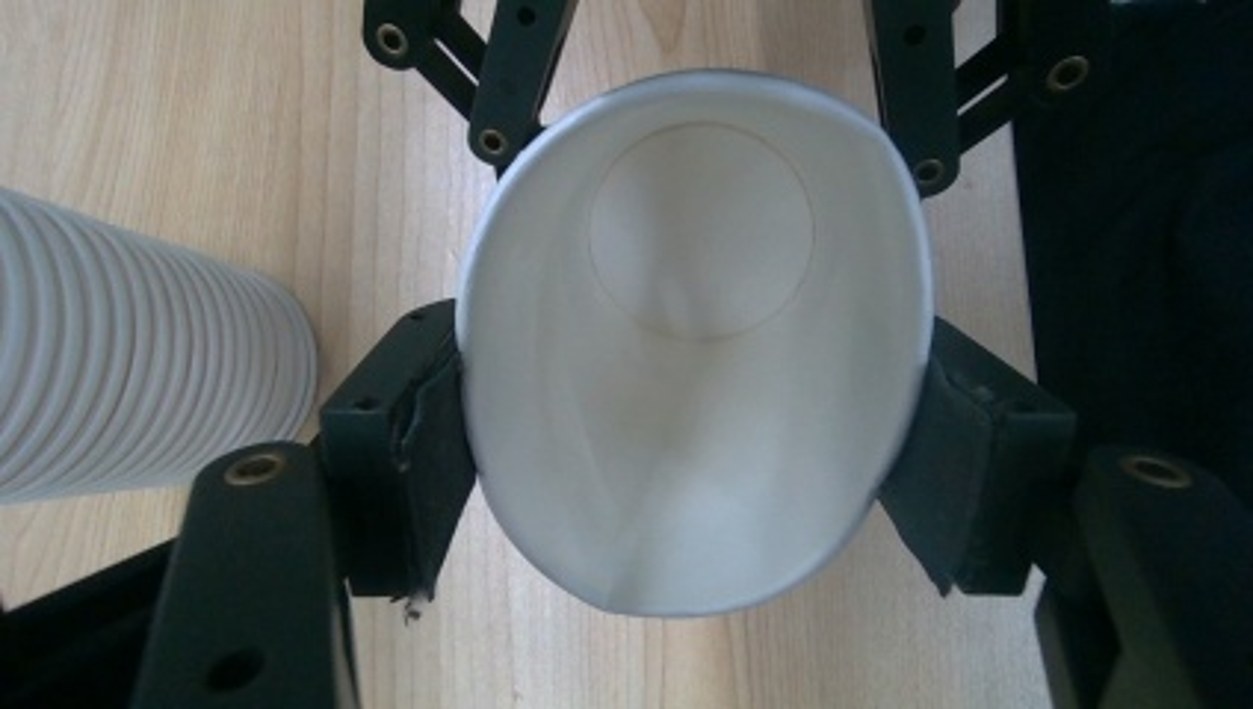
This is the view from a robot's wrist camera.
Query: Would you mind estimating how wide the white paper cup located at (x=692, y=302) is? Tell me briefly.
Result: Just about 0.064 metres.
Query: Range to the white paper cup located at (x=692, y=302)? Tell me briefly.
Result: Looks like 0.125 metres.
